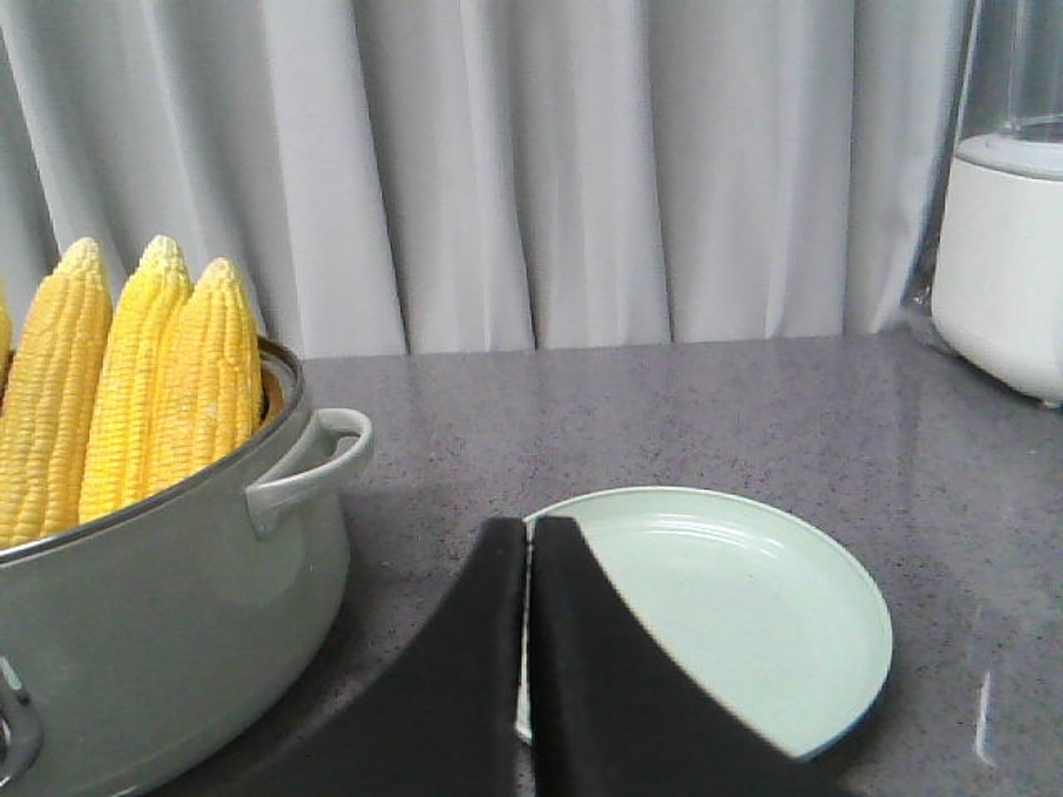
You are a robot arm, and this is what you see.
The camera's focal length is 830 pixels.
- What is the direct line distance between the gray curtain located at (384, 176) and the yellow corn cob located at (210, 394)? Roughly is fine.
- 40 centimeters
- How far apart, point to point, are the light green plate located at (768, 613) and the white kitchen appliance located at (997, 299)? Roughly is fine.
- 33 centimeters
